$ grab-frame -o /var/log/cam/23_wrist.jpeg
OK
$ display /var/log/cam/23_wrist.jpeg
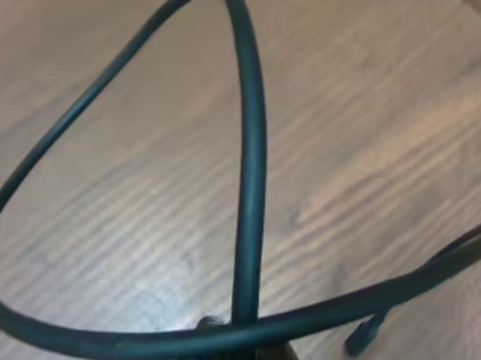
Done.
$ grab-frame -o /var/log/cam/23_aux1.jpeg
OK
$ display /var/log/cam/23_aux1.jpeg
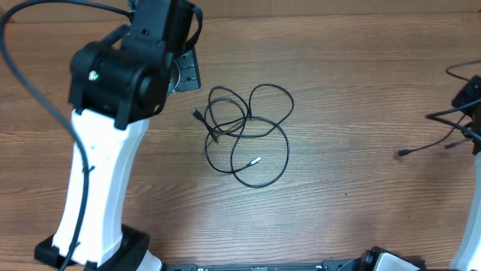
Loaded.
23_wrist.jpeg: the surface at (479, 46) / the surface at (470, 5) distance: 4.5 cm
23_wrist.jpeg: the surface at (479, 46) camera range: 43.7 cm
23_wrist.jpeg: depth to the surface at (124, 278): 37.6 cm
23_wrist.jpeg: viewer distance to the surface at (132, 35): 45.0 cm
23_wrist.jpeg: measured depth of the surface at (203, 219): 38.9 cm
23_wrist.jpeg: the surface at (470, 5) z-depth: 45.3 cm
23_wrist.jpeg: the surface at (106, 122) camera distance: 42.0 cm
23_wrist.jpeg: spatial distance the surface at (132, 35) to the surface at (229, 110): 11.5 cm
